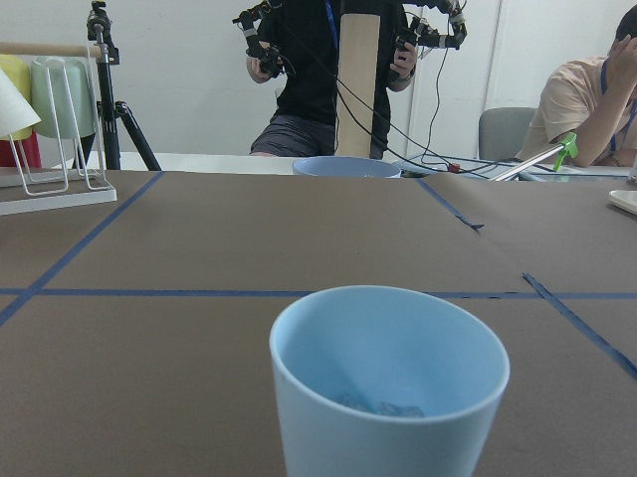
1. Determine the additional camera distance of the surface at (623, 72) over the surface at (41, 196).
approximately 0.756 metres
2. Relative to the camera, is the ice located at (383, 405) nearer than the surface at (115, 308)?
yes
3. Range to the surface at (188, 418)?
approximately 0.232 metres
